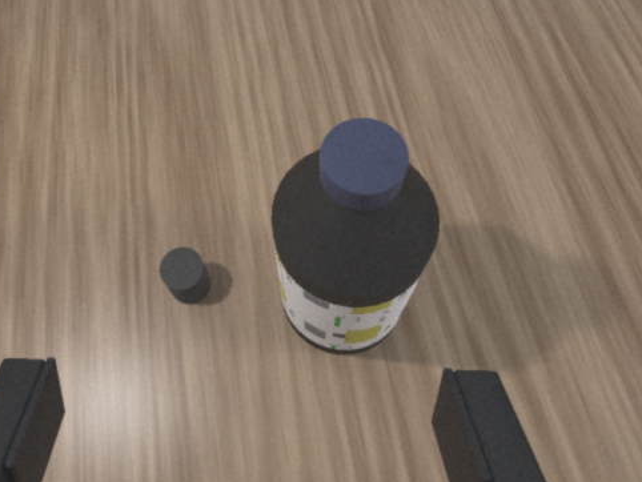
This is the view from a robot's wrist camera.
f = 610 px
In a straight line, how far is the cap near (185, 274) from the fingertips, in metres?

0.224m

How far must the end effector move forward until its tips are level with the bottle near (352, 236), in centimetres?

10.2cm

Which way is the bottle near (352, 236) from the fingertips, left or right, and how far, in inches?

1.5in right

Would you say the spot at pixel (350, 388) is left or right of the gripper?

right

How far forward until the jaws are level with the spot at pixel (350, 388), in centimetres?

15.2cm

